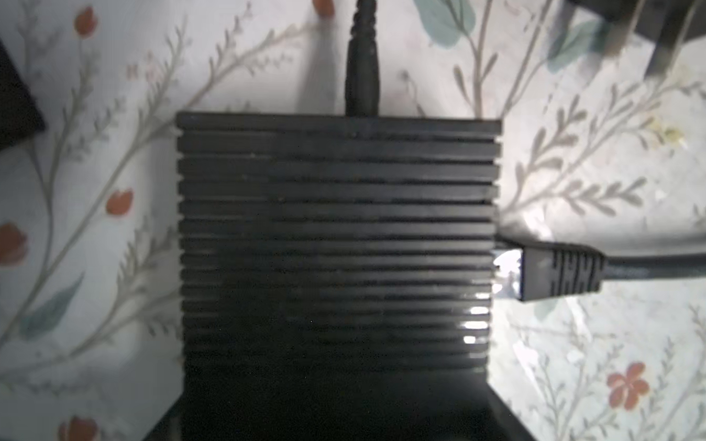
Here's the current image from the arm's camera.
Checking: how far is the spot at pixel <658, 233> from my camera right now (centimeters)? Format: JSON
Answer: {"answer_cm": 11.0}
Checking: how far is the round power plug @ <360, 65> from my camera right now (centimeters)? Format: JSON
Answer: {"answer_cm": 7.8}
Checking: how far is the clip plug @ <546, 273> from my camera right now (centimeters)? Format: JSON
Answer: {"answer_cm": 9.2}
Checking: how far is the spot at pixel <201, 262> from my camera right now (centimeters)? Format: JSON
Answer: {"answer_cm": 7.0}
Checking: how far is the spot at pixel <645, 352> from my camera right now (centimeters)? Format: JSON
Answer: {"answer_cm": 11.4}
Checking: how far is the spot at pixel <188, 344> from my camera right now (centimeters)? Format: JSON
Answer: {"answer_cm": 7.2}
